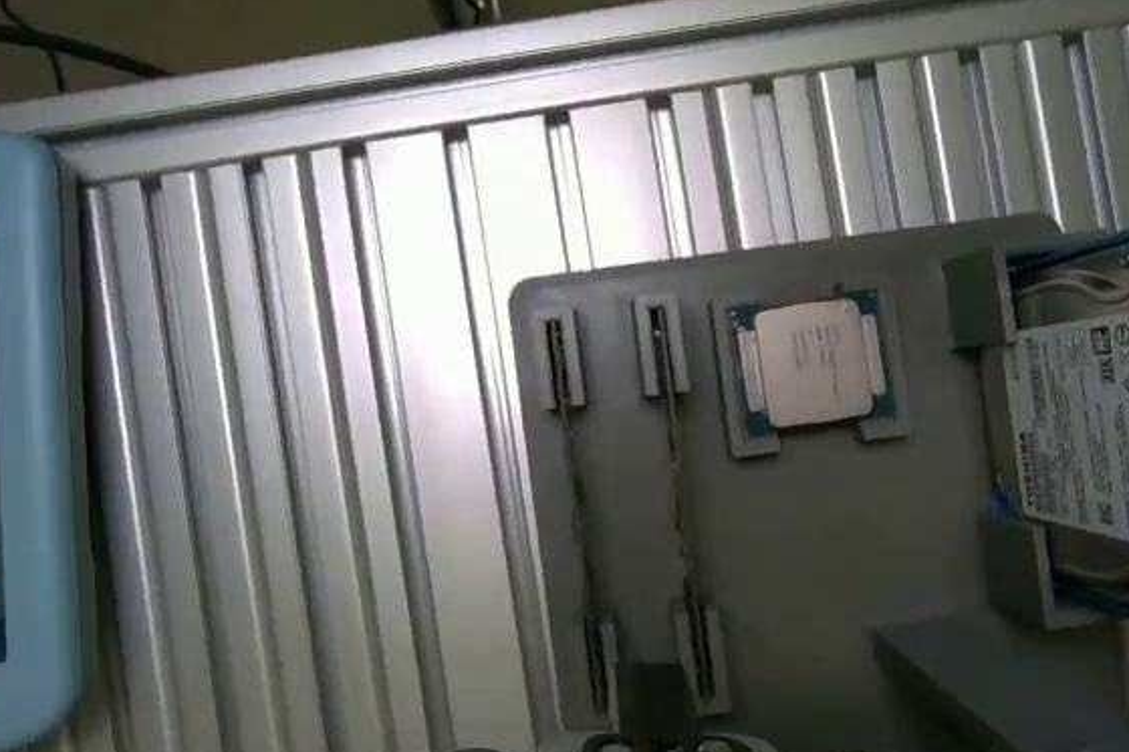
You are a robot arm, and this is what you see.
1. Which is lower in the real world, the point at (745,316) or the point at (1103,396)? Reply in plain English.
It's the point at (745,316).
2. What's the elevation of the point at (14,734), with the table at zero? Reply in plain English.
Its height is 1.5 inches.
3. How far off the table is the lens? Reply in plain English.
The camera is at 11.8 inches.
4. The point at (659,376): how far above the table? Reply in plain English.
Its height is 1.1 inches.
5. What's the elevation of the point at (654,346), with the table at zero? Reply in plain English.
It's 1.1 inches up.
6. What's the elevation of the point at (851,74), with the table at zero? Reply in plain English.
It's 0.0 inches up.
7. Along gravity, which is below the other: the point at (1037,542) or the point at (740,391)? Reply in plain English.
The point at (740,391) is lower.
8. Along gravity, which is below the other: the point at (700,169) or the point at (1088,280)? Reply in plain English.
It's the point at (700,169).
